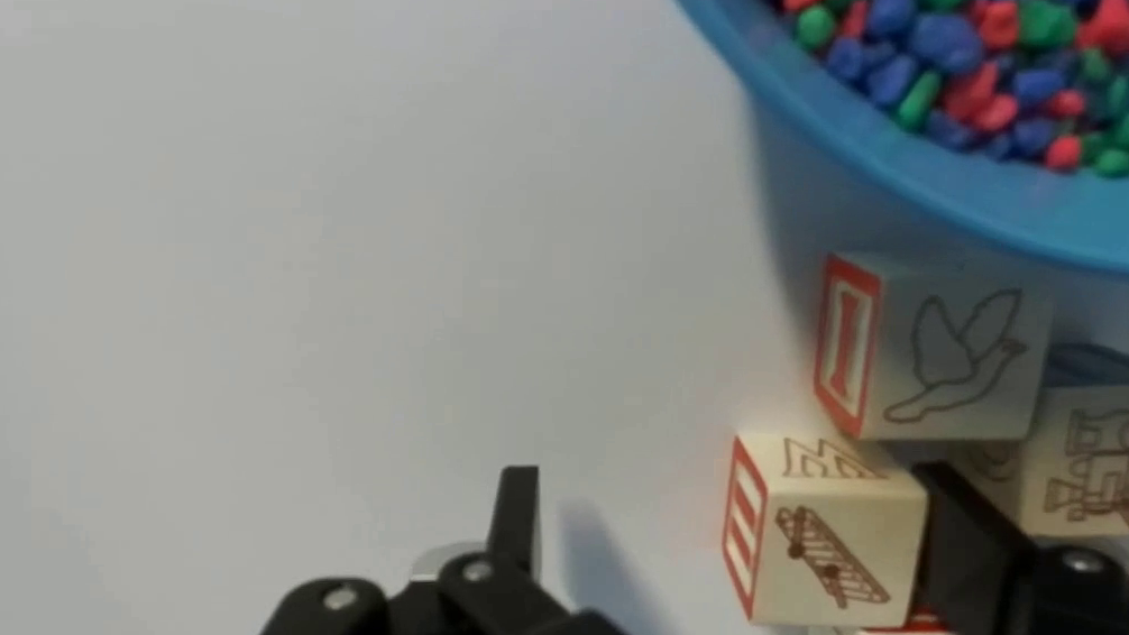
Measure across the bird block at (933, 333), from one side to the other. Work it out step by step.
Real size ≈ 2.9 cm
Edge pixels: (922, 438), (940, 272)
Apparent size = √((940 − 922)² + (438 − 272)²) = 167 px
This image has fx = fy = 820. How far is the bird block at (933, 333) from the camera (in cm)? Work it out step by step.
Distance from the camera = focal length × real size / apparent size = 820 × 2.9 / 167 = 14.2 cm
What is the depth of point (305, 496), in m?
0.179
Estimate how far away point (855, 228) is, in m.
0.161
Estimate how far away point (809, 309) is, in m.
0.167
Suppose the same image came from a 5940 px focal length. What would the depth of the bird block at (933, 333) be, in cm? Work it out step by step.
Distance from the camera = focal length × real size / apparent size = 5940 × 2.9 / 167 = 103.1 cm
